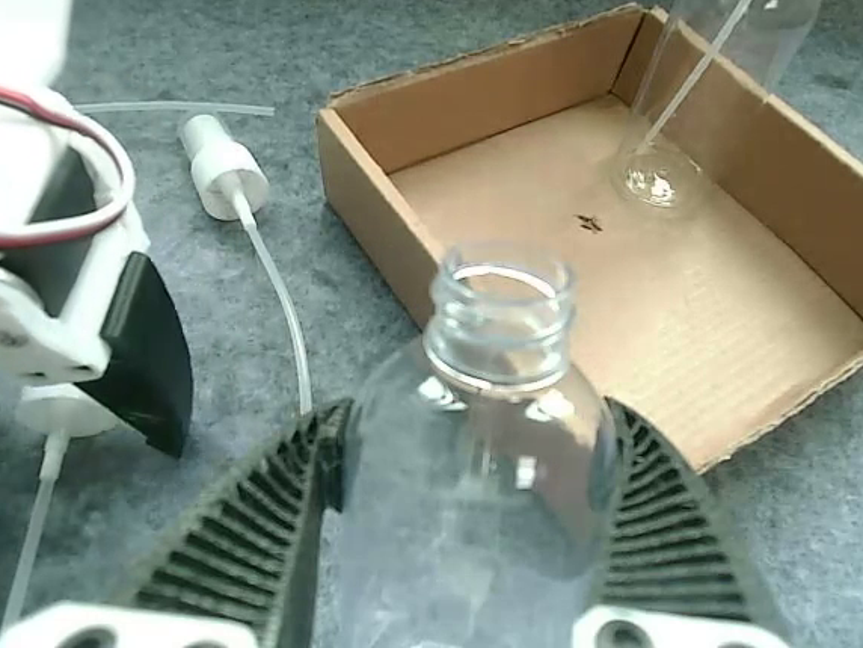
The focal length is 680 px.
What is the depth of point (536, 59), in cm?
27.1
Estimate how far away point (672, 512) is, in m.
0.093
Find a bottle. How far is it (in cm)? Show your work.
Position in the image: (482, 450)
Opposite edges: (347, 446), (614, 446)
Span in the image = 614 - 347 = 267 px
Real span ≈ 4.2 cm
Depth = focal length × real span / span in the image = 680 × 4.2 / 267 = 10.7 cm
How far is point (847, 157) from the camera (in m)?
0.237
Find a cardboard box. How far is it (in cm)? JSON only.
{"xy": [723, 314], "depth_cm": 24.4}
